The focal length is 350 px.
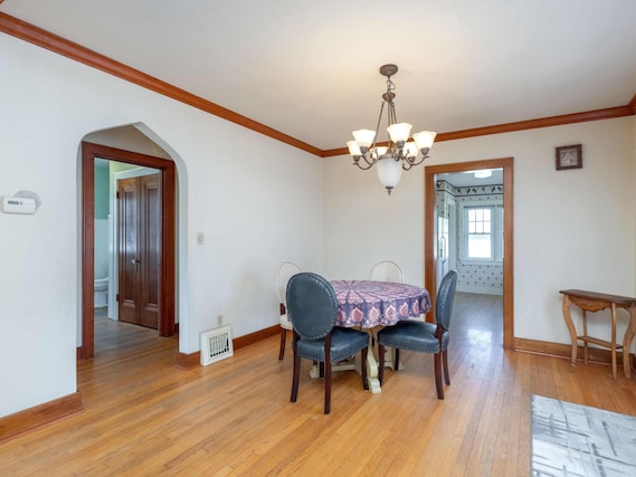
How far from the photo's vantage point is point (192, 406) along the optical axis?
253 cm

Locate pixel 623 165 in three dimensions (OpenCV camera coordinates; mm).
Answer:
(3005, -715, 3297)

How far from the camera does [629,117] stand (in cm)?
327

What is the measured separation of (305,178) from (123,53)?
8.85 ft

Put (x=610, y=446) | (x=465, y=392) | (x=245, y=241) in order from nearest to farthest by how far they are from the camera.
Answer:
(x=610, y=446) < (x=465, y=392) < (x=245, y=241)

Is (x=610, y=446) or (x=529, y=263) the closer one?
(x=610, y=446)

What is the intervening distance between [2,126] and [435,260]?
14.1 ft

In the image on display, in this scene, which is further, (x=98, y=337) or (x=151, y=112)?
(x=98, y=337)

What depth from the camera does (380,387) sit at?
9.05ft

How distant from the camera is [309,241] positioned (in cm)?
492

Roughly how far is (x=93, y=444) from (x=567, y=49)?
391cm

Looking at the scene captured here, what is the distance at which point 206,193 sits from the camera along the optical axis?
340 centimetres

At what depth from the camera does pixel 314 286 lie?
241 cm

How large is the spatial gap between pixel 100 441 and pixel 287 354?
70.7 inches

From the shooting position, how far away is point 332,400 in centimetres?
260

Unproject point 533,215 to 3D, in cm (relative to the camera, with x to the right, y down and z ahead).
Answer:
(236, -26, 370)

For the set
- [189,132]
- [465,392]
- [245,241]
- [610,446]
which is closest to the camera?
[610,446]

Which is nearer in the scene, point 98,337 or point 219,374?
point 219,374

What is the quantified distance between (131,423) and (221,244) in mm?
1734

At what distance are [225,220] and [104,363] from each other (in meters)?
1.77

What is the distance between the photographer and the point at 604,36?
2.12 m

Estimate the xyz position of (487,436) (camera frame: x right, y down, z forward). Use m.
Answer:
(1.05, 1.22, 2.09)

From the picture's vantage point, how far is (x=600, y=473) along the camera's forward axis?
1.74 m
